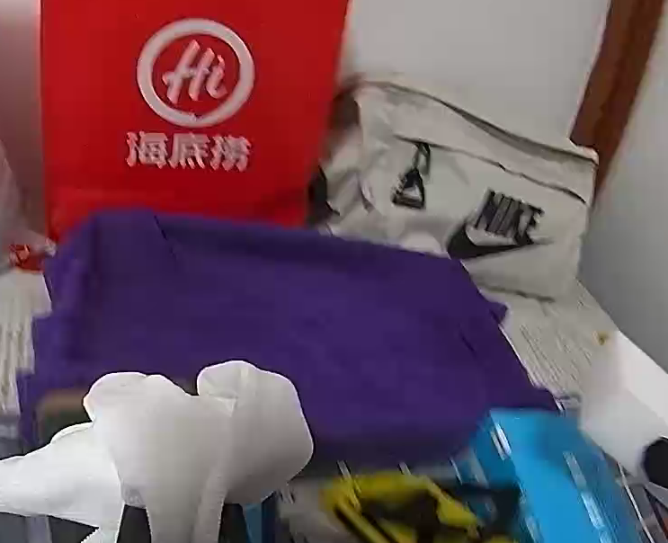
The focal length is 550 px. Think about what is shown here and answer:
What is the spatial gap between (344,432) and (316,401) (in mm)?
53

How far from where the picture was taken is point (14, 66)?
0.418 metres

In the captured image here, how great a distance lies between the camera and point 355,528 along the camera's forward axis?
25.6 centimetres

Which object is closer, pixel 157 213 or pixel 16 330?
pixel 16 330

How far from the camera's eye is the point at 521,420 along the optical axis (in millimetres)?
326

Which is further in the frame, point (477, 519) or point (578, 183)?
point (578, 183)

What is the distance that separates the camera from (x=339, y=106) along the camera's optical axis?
52.4 cm

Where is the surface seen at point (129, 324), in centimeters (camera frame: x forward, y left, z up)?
(35.6, 13.9, -3.4)

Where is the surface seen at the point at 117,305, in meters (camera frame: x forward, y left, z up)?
(0.366, 0.151, -0.022)

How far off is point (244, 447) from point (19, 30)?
1.514ft

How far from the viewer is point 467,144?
519mm

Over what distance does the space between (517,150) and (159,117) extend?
35.7cm

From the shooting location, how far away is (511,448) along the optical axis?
1.004 ft

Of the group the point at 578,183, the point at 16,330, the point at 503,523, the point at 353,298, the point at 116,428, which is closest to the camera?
the point at 116,428

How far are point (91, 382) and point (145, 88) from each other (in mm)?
236

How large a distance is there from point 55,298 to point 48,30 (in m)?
0.196

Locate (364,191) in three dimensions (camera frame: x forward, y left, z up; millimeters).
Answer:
(515, -30, 74)

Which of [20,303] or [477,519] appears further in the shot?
[20,303]

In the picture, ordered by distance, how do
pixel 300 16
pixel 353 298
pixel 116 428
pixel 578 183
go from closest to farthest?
pixel 116 428
pixel 300 16
pixel 353 298
pixel 578 183

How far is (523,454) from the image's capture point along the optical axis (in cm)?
30.4

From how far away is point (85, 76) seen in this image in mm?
359

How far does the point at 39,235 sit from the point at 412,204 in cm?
33.0

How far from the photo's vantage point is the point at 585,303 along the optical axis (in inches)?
25.80
